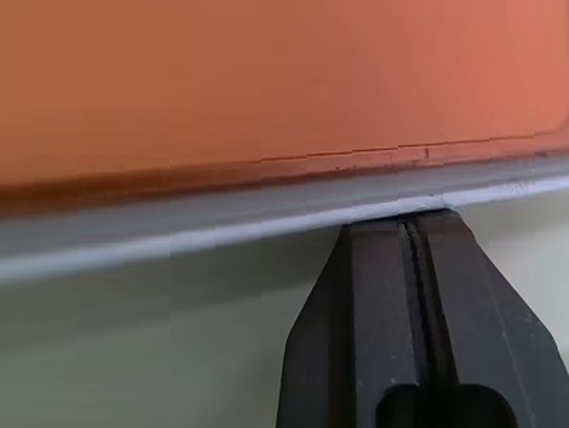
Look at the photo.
How far is it from the surface at (422, 102) over to the surface at (167, 163)? Tell me briefly.
Looks like 39 mm.
Quick one: depth of the surface at (395, 92)? Tell me briefly.
Somewhere near 81 mm.
If you measured straight from the surface at (53, 270) to the surface at (395, 92) with a ruler, what would you get? Tell me briefly.
Approximately 54 mm.
Depth to the surface at (167, 163), please. Tell me briefly.
I'd say 71 mm.
Tell me the distance from the viewpoint to the surface at (147, 320). Tell me briefly.
I'd say 87 mm.
More than 120 mm between the camera and the surface at (53, 270)? Reply YES or NO.
NO
